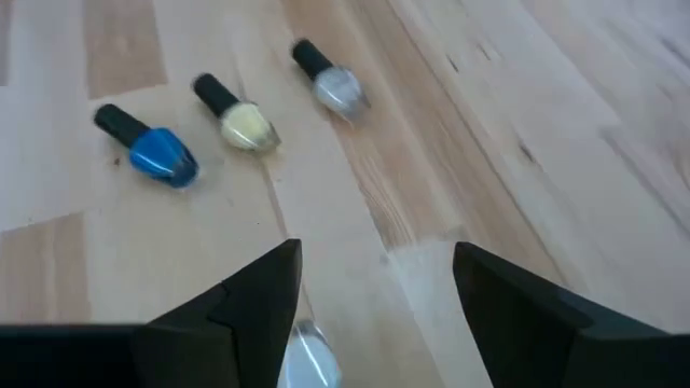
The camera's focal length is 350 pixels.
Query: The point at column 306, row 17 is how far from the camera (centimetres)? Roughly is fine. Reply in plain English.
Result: 26 cm.
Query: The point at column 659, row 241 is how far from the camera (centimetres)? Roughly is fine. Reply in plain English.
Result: 19 cm.
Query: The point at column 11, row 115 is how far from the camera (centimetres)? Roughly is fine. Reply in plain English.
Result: 21 cm.
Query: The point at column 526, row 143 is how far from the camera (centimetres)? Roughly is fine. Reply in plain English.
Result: 21 cm.
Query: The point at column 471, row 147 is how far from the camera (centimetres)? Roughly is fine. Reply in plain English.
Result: 21 cm.
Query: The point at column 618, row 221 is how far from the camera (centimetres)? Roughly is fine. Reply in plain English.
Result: 19 cm.
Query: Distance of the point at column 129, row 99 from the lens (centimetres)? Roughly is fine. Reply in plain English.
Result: Approximately 22 cm.
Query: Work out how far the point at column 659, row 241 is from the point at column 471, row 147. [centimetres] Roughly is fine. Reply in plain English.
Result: Straight line: 11 cm.
